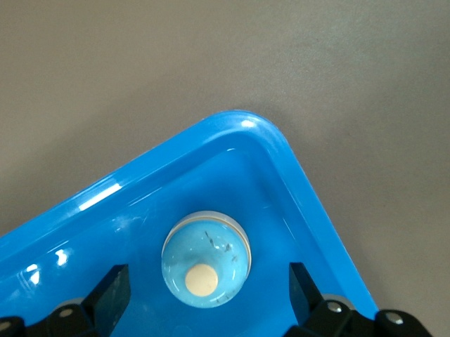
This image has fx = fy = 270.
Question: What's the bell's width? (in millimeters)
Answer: 60mm

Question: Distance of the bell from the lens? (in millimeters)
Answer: 167mm

